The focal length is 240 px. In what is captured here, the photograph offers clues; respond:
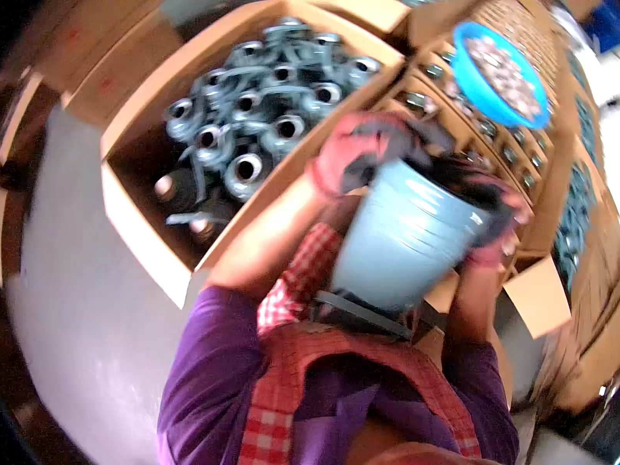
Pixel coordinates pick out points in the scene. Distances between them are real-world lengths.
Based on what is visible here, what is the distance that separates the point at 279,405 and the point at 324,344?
0.085m

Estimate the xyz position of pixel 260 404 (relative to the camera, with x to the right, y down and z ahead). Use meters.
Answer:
(-0.040, 0.131, 0.147)

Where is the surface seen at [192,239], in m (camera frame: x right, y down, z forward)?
(-0.256, 0.015, 0.481)

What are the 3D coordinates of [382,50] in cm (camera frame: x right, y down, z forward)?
(18.1, -48.4, 48.1)

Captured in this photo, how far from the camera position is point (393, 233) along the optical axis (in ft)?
0.706

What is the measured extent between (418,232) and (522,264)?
73.5cm

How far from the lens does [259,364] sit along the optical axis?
198mm

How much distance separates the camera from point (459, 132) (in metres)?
0.523

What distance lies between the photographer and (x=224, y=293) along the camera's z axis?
0.820ft

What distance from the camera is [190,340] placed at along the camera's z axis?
196 millimetres

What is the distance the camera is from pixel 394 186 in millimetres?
199

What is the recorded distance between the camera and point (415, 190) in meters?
0.186

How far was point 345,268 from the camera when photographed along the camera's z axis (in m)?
0.289

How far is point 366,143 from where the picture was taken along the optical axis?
0.191m
